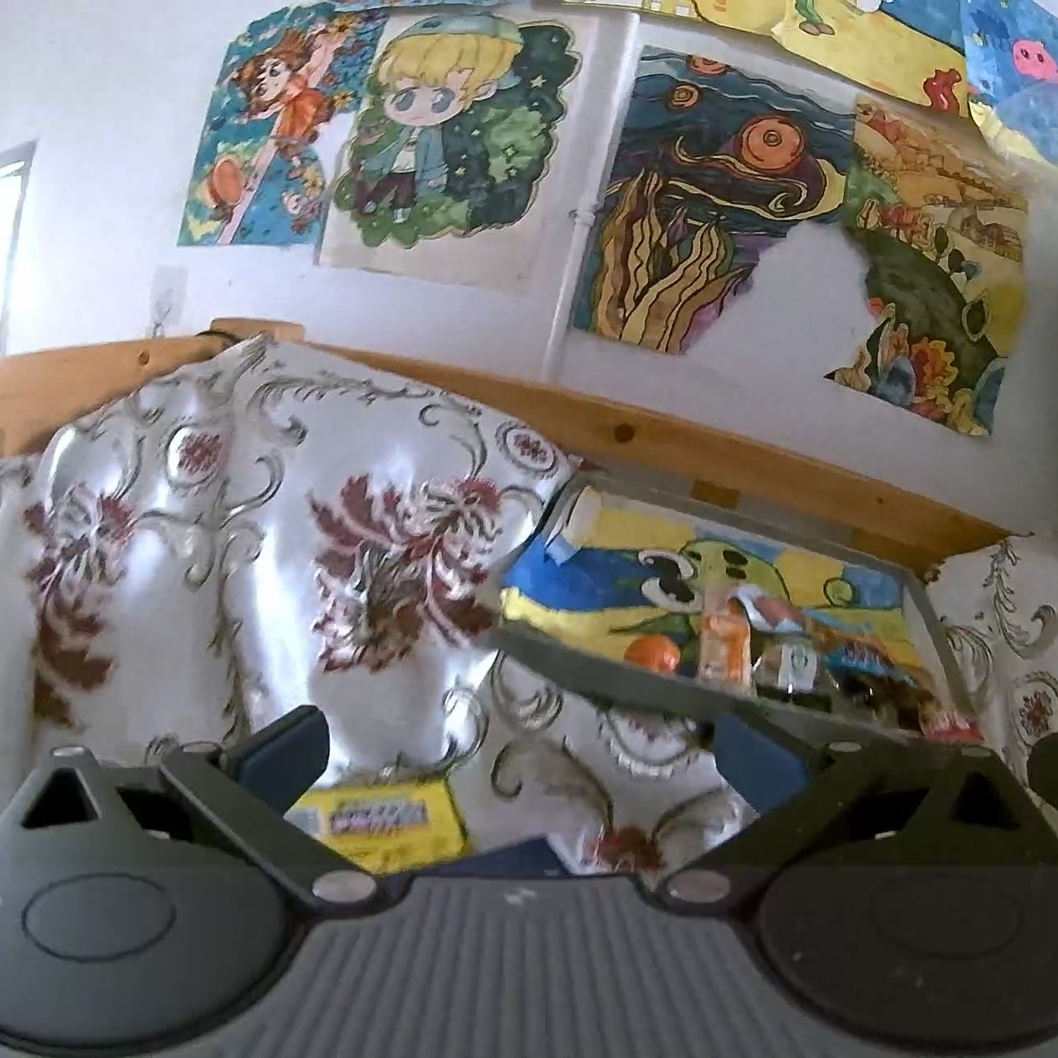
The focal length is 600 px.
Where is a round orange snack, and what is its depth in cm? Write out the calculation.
Position in the image: (653, 653)
Edge pixels: (630, 643), (680, 662)
Apparent size = √((680 - 630)² + (662 - 643)²) = 53 px
Real size ≈ 3.4 cm
Distance from the camera = focal length · real size / apparent size = 600 · 3.4 / 53 = 38.5 cm
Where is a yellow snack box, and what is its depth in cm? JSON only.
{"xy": [380, 815], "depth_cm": 28.2}
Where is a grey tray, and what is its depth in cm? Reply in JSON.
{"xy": [600, 680], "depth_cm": 35.9}
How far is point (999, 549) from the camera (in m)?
0.459
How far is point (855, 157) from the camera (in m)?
0.485
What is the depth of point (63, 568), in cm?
27.3
